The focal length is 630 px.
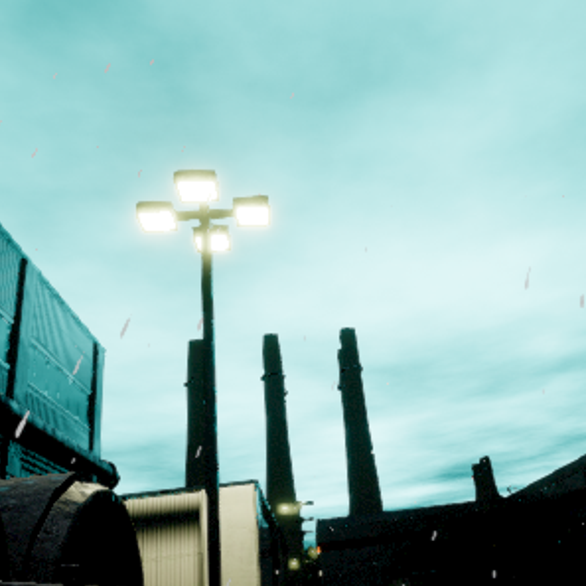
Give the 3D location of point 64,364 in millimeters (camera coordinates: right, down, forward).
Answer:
(-8939, 2993, 26724)

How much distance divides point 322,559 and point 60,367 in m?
50.1

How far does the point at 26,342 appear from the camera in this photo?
22826mm

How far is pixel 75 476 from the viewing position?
3692 millimetres

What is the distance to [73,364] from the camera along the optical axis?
27868mm

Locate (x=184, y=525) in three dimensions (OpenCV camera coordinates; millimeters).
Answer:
(-1934, 4381, 11889)

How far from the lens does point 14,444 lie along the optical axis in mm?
21077

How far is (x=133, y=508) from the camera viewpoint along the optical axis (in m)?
12.1

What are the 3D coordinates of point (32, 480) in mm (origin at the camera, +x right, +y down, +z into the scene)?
(-1379, 1035, 3595)

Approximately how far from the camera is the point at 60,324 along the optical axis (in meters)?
26.8

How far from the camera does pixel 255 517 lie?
38.4 feet

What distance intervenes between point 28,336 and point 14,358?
129 centimetres

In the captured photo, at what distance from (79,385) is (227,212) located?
1852 cm

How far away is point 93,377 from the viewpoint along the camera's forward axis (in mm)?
29992

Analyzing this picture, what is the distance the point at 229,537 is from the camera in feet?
37.9
